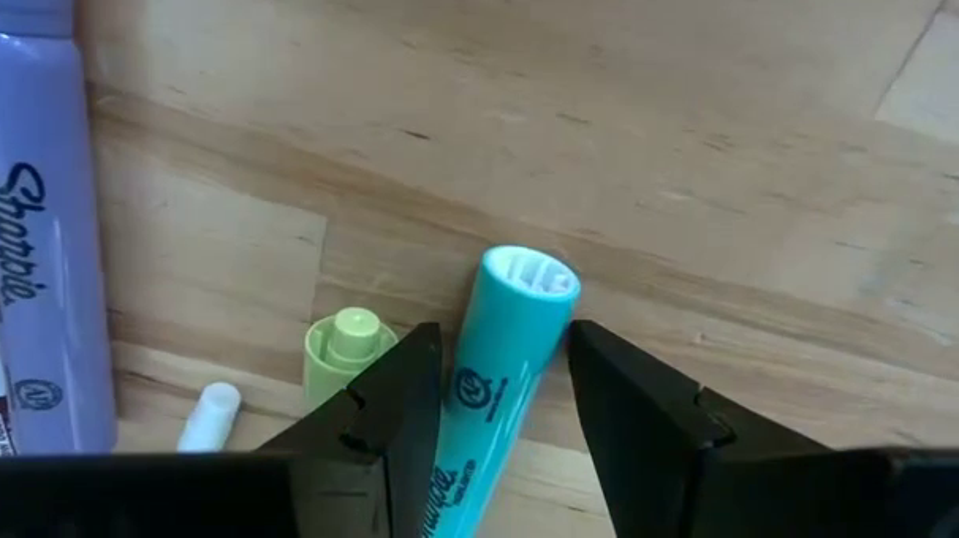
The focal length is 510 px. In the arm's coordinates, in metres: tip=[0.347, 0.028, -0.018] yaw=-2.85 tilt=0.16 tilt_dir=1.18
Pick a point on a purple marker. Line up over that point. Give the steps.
Purple marker: at (27, 239)
Where the gripper would land: (511, 341)
Error right in the picture ≈ -0.084 m
Error up in the picture ≈ 0.028 m
Picture right, in the arm's axes = (cos(yaw), sin(yaw)) = (cos(-2.85), sin(-2.85)) = (-0.958, -0.287)
Picture up, in the arm's axes = (-sin(yaw), cos(yaw)) = (0.287, -0.958)
Move = error right · picture right + error up · picture up = -0.084 · (-0.958, -0.287) + 0.028 · (0.287, -0.958) = (0.089, -0.003) m
Goal = tip + move = (0.347, 0.028) + (0.089, -0.003) = (0.436, 0.025) m
Length of the move = √(0.089² + (-0.003)²) = 0.089 m
Lined up before moving (within 0.02 m)? 0.089 ≥ 0.02, so no
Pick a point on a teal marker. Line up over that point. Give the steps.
Teal marker: at (492, 383)
Where the gripper would land: (511, 341)
Error right in the picture ≈ -0.003 m
Error up in the picture ≈ -0.003 m
Picture right, in the arm's axes = (cos(yaw), sin(yaw)) = (cos(-2.85), sin(-2.85)) = (-0.958, -0.287)
Picture up, in the arm's axes = (-sin(yaw), cos(yaw)) = (0.287, -0.958)
Move = error right · picture right + error up · picture up = -0.003 · (-0.958, -0.287) + (-0.003) · (0.287, -0.958) = (0.002, 0.004) m
Goal = tip + move = (0.347, 0.028) + (0.002, 0.004) = (0.349, 0.032) m
Length of the move = √(0.002² + 0.004²) = 0.004 m
Lined up before moving (within 0.02 m)? 0.004 < 0.02, so yes
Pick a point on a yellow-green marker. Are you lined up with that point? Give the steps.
Yellow-green marker: at (341, 348)
Where the gripper would land: (511, 341)
Error right in the picture ≈ -0.035 m
Error up in the picture ≈ 0.001 m
Picture right, in the arm's axes = (cos(yaw), sin(yaw)) = (cos(-2.85), sin(-2.85)) = (-0.958, -0.287)
Picture up, in the arm's axes = (-sin(yaw), cos(yaw)) = (0.287, -0.958)
Move = error right · picture right + error up · picture up = -0.035 · (-0.958, -0.287) + 0.001 · (0.287, -0.958) = (0.034, 0.009) m
Goal = tip + move = (0.347, 0.028) + (0.034, 0.009) = (0.381, 0.037) m
Length of the move = √(0.034² + 0.009²) = 0.035 m
Lined up (within 0.02 m)? 0.035 ≥ 0.02, so no
